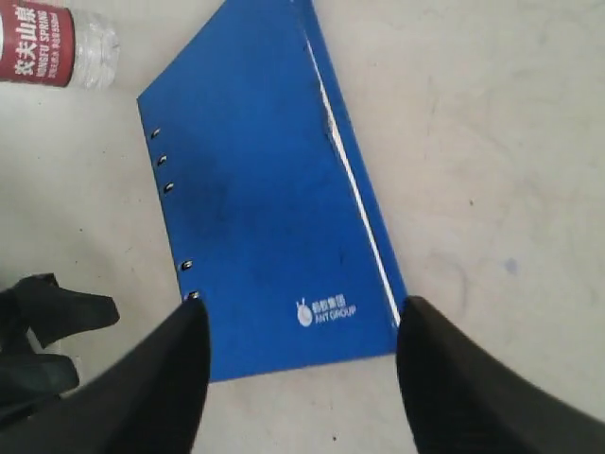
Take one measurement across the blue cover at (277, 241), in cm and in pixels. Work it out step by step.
True size ≈ 18.8 cm
Opposite edges: (206, 25), (318, 364)
Size in the image = sqrt((318 - 206)^2 + (364 - 25)^2) = 357 px
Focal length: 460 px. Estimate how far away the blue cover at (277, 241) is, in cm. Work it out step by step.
Distance from the camera = focal length * true size / size in the image = 460 * 18.8 / 357 = 24.2 cm
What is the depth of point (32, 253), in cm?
67.8
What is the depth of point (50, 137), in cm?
56.9
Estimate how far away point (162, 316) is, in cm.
36.8
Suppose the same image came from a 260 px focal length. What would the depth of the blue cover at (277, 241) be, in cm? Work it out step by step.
Distance from the camera = focal length * true size / size in the image = 260 * 18.8 / 357 = 13.7 cm
